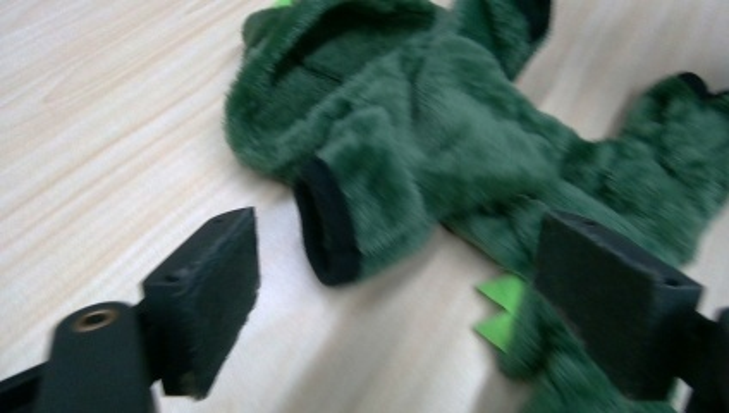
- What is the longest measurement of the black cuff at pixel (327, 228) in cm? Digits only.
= 4.8
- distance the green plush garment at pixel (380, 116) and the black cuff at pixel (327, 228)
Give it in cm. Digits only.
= 5.6
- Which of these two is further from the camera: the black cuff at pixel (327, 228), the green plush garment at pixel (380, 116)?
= green plush garment
